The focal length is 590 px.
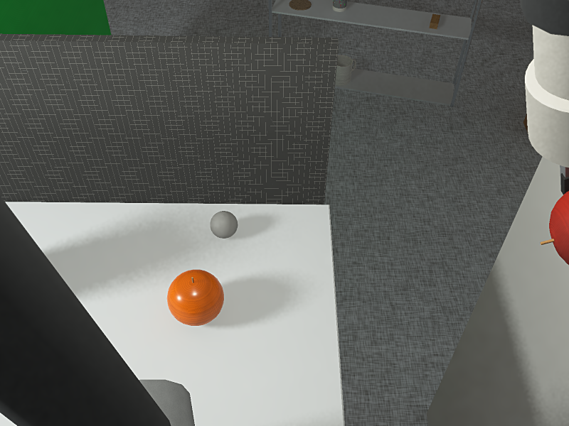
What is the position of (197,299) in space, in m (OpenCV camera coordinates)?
(-0.113, 0.113, 0.769)

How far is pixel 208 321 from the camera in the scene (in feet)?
2.598

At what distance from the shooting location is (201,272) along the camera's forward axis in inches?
31.32

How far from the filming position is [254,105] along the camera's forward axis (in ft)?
3.405

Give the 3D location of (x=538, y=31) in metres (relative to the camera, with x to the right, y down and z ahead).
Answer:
(0.146, -0.104, 0.338)

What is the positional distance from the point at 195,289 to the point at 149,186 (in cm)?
46.8

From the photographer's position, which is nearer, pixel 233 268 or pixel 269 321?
pixel 269 321

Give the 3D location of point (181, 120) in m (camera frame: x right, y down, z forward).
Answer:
(-0.186, -0.167, 1.063)

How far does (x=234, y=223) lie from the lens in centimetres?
90.1

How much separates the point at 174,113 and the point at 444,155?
151.2 cm

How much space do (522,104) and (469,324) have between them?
160.6 cm

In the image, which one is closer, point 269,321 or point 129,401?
point 129,401

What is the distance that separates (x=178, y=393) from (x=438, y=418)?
3.534 feet

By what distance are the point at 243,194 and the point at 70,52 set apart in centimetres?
42.4

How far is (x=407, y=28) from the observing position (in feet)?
7.651

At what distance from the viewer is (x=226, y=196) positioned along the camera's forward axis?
1208 millimetres

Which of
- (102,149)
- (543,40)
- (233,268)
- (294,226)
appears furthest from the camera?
(102,149)

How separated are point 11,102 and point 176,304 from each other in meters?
0.529

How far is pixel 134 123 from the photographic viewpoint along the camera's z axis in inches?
42.03

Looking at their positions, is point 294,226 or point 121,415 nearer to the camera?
point 121,415

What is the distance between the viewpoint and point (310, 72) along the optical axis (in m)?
0.988

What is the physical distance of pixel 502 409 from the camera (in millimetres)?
1064

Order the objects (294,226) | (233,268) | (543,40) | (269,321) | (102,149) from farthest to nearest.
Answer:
(102,149) → (294,226) → (233,268) → (269,321) → (543,40)
